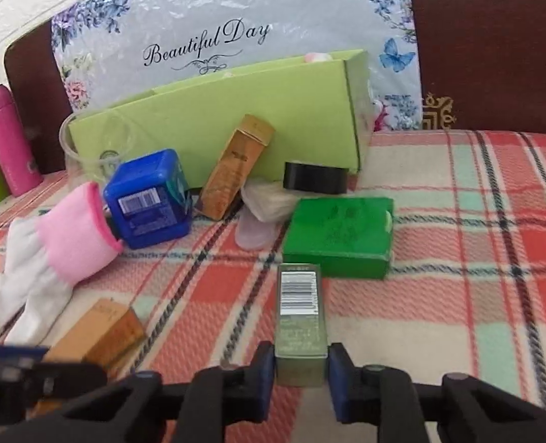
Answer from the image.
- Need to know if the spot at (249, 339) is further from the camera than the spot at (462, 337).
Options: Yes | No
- Yes
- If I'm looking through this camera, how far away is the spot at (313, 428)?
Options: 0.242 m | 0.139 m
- 0.139 m
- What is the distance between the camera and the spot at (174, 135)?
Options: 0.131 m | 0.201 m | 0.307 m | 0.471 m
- 0.307 m
